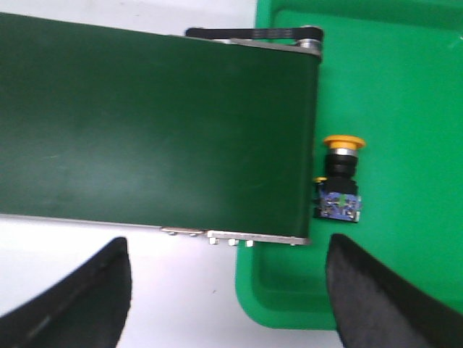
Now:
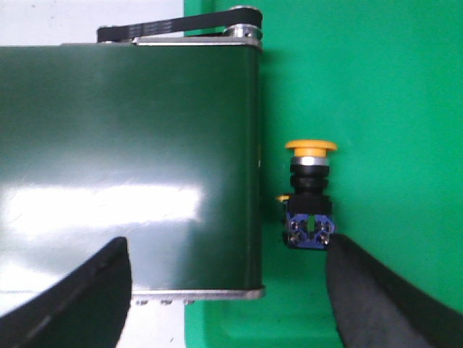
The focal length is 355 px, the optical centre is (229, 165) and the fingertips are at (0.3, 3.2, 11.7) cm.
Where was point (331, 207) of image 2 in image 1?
[357, 189]
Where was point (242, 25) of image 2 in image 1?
[309, 40]
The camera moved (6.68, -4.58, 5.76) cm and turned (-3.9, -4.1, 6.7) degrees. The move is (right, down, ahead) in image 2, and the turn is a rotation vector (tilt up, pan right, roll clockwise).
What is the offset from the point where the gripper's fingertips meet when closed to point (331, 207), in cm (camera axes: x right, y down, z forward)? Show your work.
Match in image 1: (357, 189)
Lens distortion: small
With the camera's turn undone = (357, 189) rotated by (3.9, 4.1, -6.7) degrees = (387, 148)
Parallax in y = 148 - 207 = -59 px
Pixels from centre = 148 - 165 = -17 px
Depth = (focal length * move down - pixels from centre * move ahead) / parallax = (355 * (-4.58) - (-17) * 5.76) / (-59) = (-1625.9 - (-97.92)) / (-59) = -1527.98 / (-59) = 25.9 cm
Right of the camera = (x - centre x) * depth / focal length = (331 - 229) * 25.9 / 355 = 7.4 cm
Down from the camera = (y - centre y) * depth / focal length = (207 - 165) * 25.9 / 355 = 3.1 cm
From the fingertips = (right, down, depth) - fingertips = (7.4, 3.1, 25.9) - (0.3, 3.2, 11.7) = (7.1, -0.1, 14.2) cm
Between the fingers? no
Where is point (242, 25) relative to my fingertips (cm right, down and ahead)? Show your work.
Match in image 1: (309, 40)
Lens distortion: small
With the camera's turn undone = (309, 40) rotated by (3.9, 4.1, -6.7) degrees = (321, -1)
Parallax in x = 321 - 242 = 79 px
Pixels from centre = 321 - 229 = 92 px
Depth = (focal length * move right - pixels from centre * move ahead) / parallax = (355 * 6.68 - 92 * 5.76) / 79 = (2371.4 - 529.92) / 79 = 1841.48 / 79 = 23.3 cm
Right of the camera = (x - centre x) * depth / focal length = (242 - 229) * 23.3 / 355 = 0.9 cm
Down from the camera = (y - centre y) * depth / focal length = (25 - 165) * 23.3 / 355 = -9.2 cm
From the fingertips = (right, down, depth) - fingertips = (0.9, -9.2, 23.3) - (0.3, 3.2, 11.7) = (0.6, -12.4, 11.6) cm
Between the fingers? no
